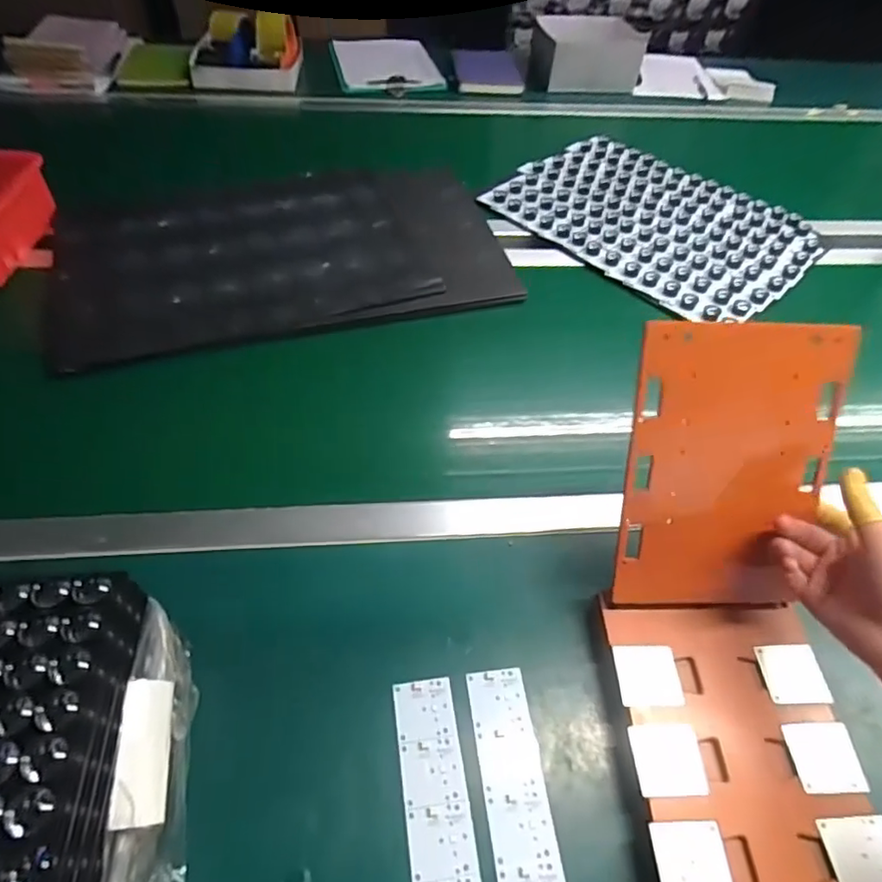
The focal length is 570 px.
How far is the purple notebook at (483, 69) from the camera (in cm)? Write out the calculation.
Edge pixels: (454, 73), (521, 73)
Physical size ≈ 14.6 cm
Size in pixels = 521 − 454 = 67 px
Depth = focal length × physical size ÷ size in pixels = 570 × 14.6 ÷ 67 = 124.2 cm
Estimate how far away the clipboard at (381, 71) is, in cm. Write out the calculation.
Edge pixels: (335, 67), (437, 67)
Physical size ≈ 22.9 cm
Size in pixels = 437 − 335 = 102 px
Depth = focal length × physical size ÷ size in pixels = 570 × 22.9 ÷ 102 = 128.0 cm
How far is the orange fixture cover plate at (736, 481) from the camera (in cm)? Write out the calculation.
Edge pixels: (736, 323), (736, 605)
Physical size ≈ 22.2 cm
Size in pixels = 605 − 323 = 282 px
Depth = focal length × physical size ÷ size in pixels = 570 × 22.2 ÷ 282 = 44.9 cm
